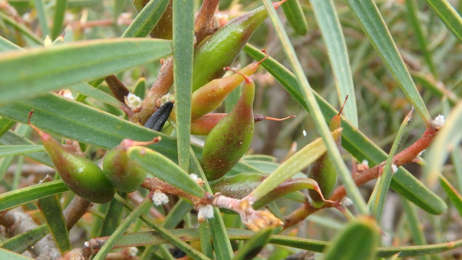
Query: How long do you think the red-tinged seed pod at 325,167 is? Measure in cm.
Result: 2.0
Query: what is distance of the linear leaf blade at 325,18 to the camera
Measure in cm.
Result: 10.5
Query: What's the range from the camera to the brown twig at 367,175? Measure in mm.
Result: 108
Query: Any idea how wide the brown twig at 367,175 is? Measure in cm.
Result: 0.2
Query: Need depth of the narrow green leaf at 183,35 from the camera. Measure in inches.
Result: 3.5
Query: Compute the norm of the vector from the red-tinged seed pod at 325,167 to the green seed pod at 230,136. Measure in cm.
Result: 2.3
